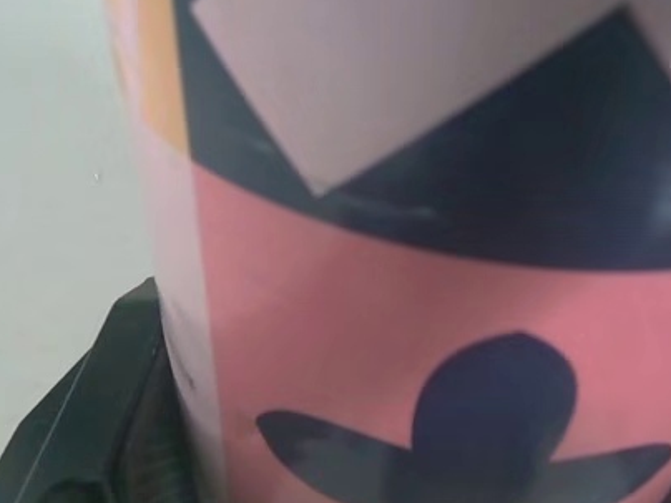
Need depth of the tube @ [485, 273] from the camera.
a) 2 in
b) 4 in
a
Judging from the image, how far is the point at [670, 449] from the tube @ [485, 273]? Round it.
1 in.
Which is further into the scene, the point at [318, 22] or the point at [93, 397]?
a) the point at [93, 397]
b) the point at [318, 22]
a
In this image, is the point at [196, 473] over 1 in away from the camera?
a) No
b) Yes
b
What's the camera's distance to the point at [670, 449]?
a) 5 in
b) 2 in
b
